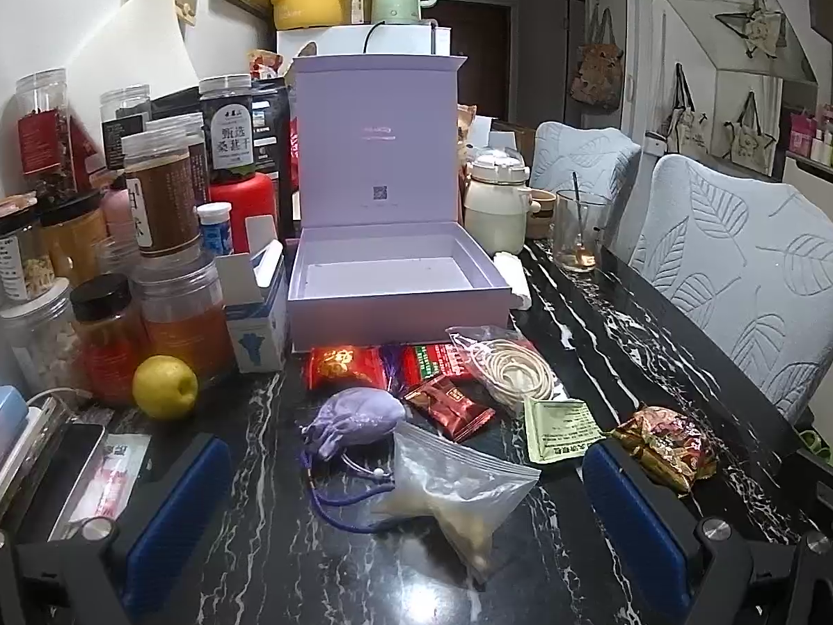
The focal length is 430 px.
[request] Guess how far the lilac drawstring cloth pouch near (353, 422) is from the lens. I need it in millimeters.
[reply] 288mm.
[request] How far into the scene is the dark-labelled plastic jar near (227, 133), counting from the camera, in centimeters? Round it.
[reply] 39cm.
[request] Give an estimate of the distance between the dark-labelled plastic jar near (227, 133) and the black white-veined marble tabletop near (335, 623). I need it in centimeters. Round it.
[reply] 43cm.
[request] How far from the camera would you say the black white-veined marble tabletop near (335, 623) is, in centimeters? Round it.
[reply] 18cm.
